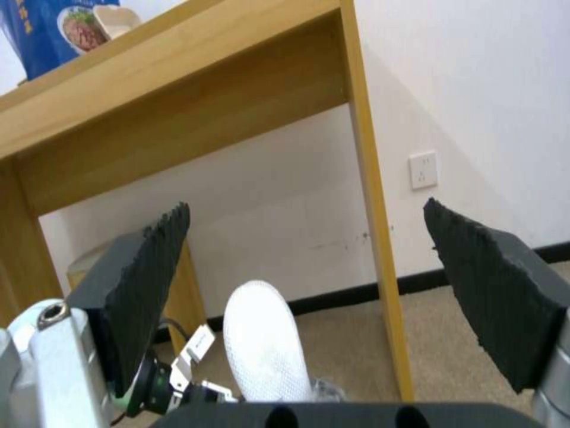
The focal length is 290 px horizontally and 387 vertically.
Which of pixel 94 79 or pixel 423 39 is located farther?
pixel 423 39

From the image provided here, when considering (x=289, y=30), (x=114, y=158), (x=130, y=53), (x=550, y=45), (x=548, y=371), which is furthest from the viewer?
(x=114, y=158)

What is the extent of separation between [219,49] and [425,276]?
3.018 ft

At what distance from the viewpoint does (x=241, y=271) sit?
122.6 centimetres

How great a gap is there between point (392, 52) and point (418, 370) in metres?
0.755

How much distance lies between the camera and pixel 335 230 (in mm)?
1116

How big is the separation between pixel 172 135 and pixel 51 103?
1.253 ft

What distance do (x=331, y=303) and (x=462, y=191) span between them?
1.870ft

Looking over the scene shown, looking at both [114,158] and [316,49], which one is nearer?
[316,49]

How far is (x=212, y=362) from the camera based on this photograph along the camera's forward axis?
1.092 metres

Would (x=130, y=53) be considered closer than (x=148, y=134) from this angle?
Yes

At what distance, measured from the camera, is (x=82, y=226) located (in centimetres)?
135.5

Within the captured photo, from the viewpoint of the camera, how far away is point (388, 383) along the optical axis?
0.776m

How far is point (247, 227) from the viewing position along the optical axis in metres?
1.186

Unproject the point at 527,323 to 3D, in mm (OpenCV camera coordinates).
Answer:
(63, 21, 75)

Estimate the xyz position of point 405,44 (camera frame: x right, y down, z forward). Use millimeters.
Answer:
(399, -429, 962)

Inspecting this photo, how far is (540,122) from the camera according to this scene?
923 mm

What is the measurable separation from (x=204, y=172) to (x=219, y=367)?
56.9cm

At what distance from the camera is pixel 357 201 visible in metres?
1.079

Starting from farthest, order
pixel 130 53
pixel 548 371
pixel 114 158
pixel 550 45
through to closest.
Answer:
pixel 114 158, pixel 550 45, pixel 130 53, pixel 548 371

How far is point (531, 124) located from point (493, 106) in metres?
0.122

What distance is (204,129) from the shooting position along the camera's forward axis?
1.030 metres

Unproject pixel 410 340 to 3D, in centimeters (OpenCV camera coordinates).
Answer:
(38.2, 28.7, 88.3)
